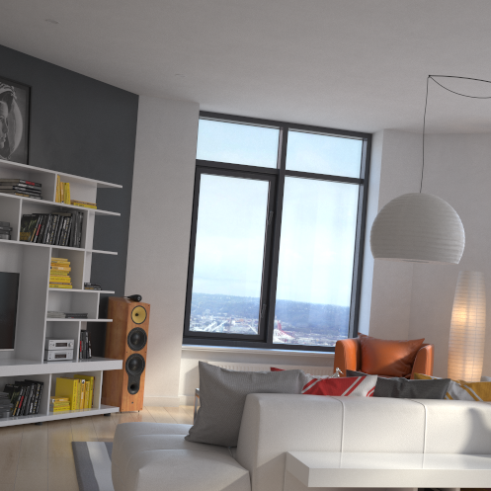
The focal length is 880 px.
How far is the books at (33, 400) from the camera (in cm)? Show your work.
Edges: (32, 381), (32, 414)
Real span ≈ 27.3 cm
Apparent span = 414 − 381 = 33 px
Distance from the camera = focal length × real span / apparent span = 880 × 27.3 / 33 = 728.0 cm
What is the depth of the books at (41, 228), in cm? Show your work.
Edges: (41, 213), (38, 242)
Real span ≈ 23.9 cm
Apparent span = √((41 − 38)² + (242 − 213)²) = 29 px
Distance from the camera = focal length × real span / apparent span = 880 × 23.9 / 29 = 725.2 cm
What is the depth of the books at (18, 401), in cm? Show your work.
Edges: (17, 382), (16, 416)
Real span ≈ 27.3 cm
Apparent span = √((17 − 16)² + (416 − 382)²) = 34 px
Distance from the camera = focal length × real span / apparent span = 880 × 27.3 / 34 = 706.6 cm
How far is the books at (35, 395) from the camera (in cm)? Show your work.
Edges: (34, 380), (28, 414)
Real span ≈ 27.8 cm
Apparent span = √((34 − 28)² + (414 − 380)²) = 35 px
Distance from the camera = focal length × real span / apparent span = 880 × 27.8 / 35 = 699.0 cm
